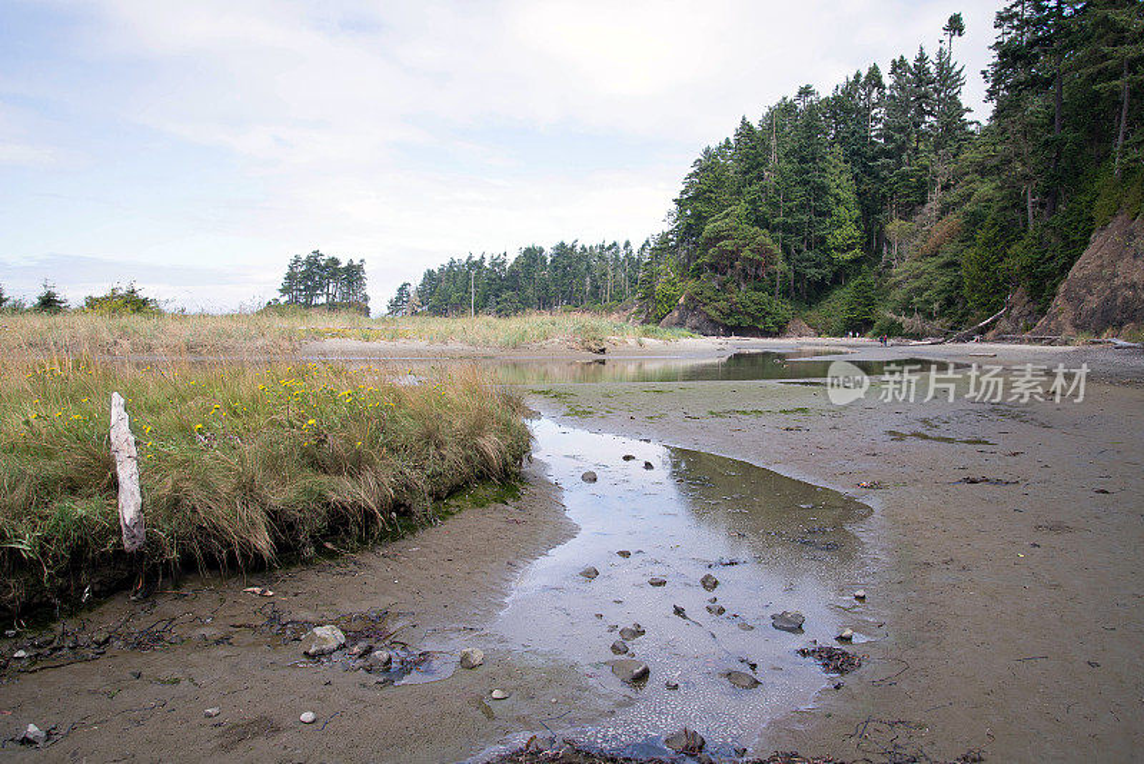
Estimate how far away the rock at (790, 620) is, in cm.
370.1
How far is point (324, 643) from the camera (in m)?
3.33
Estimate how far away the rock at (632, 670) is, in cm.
311.8
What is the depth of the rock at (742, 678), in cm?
303.9
